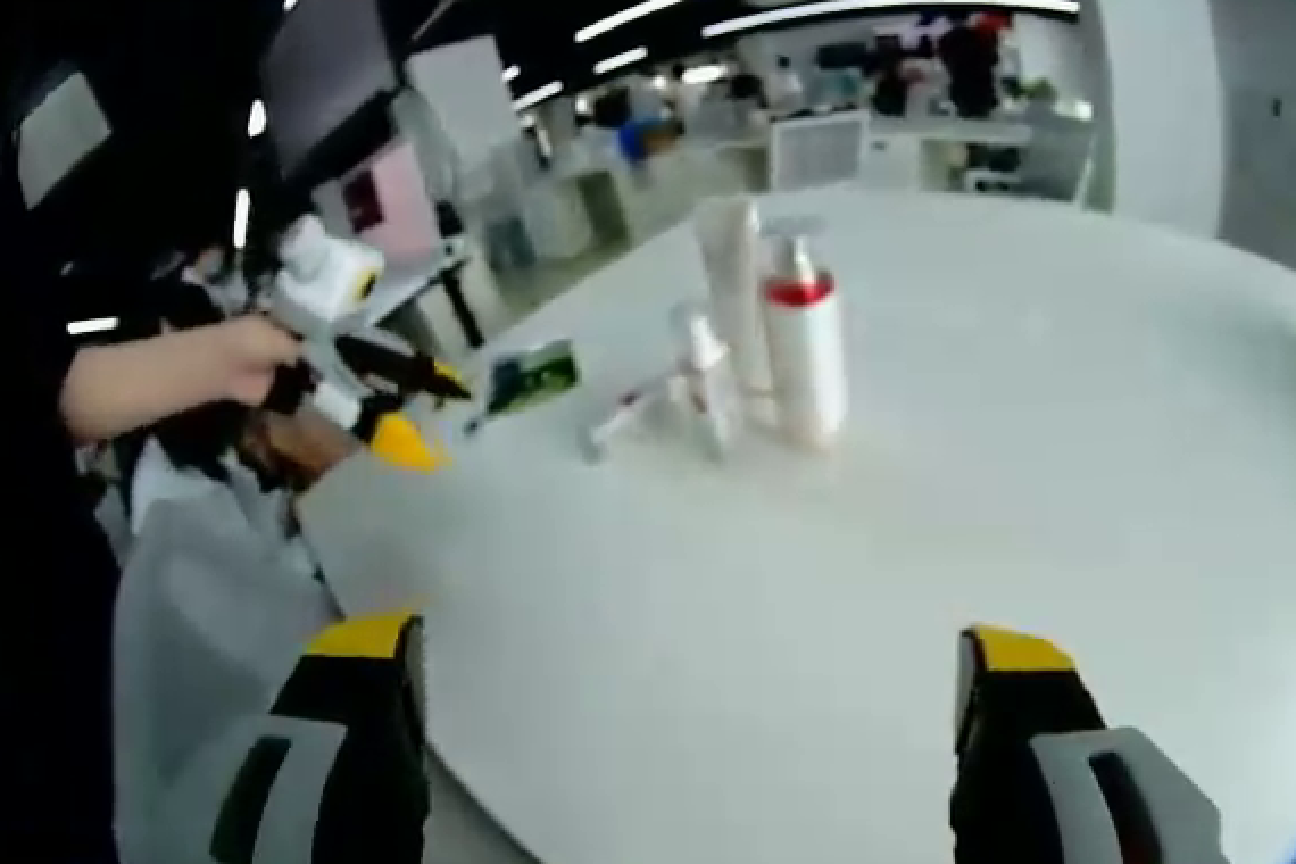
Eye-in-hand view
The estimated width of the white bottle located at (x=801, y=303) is 50 millimetres.
